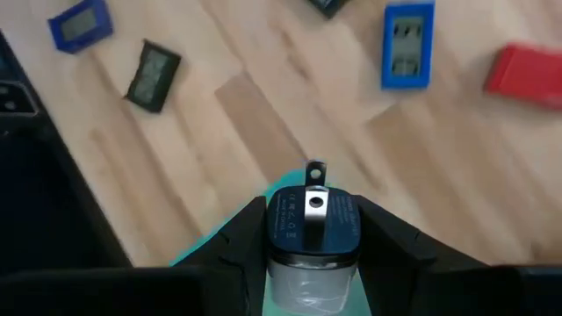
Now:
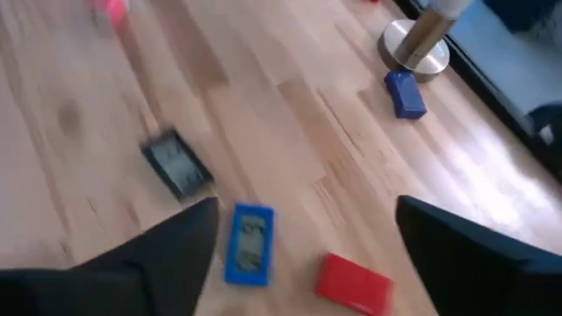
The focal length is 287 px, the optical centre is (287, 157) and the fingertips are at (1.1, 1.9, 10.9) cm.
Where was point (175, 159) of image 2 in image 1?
out of view
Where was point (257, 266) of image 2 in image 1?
[415, 70]
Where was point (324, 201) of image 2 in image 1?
out of view
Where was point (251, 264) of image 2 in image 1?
[407, 69]
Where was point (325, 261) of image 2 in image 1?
[500, 54]
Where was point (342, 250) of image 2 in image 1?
[528, 36]
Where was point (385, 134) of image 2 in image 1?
out of view
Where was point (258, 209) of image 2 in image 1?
[414, 6]
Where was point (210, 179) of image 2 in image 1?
out of view
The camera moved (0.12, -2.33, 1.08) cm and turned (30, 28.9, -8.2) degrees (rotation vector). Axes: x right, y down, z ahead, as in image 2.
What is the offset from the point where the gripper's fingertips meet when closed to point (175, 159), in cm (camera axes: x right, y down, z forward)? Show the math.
Same point in image 1: out of view, so can't triangulate
Depth by eye ≈ 24.5 cm
Right of the camera = (x - centre x) × depth / focal length = (175 - 287) × 24.5 / 287 = -9.6 cm
Down from the camera = (y - centre y) × depth / focal length = (159 - 157) × 24.5 / 287 = 0.2 cm
From the fingertips = (right, down, depth) - fingertips = (-9.6, 0.2, 24.5) - (1.1, 1.9, 10.9) = (-10.7, -1.7, 13.6) cm
Between the fingers? no
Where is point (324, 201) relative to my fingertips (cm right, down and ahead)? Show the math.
Same point in image 1: out of view, so can't triangulate
Depth by eye ≈ 27.6 cm
Right of the camera = (x - centre x) × depth / focal length = (324 - 287) × 27.6 / 287 = 3.6 cm
Down from the camera = (y - centre y) × depth / focal length = (201 - 157) × 27.6 / 287 = 4.2 cm
From the fingertips = (right, down, depth) - fingertips = (3.6, 4.2, 27.6) - (1.1, 1.9, 10.9) = (2.5, 2.3, 16.7) cm
Between the fingers? no
